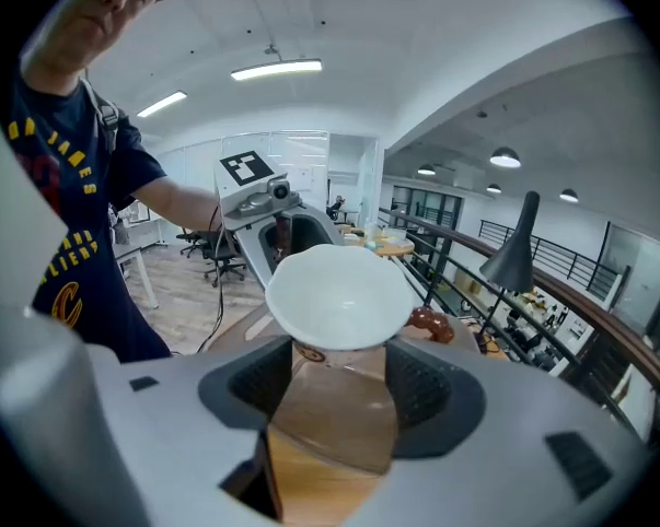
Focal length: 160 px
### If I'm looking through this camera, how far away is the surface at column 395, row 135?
Somewhere near 2157 millimetres.

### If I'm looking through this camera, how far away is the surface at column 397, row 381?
Somewhere near 88 millimetres.

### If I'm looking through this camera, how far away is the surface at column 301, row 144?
Somewhere near 2629 millimetres.

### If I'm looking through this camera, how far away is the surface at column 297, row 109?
Somewhere near 2314 millimetres.

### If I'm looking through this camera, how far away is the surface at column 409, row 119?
Somewhere near 1625 millimetres.

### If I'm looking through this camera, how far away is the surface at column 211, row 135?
Somewhere near 2481 millimetres.

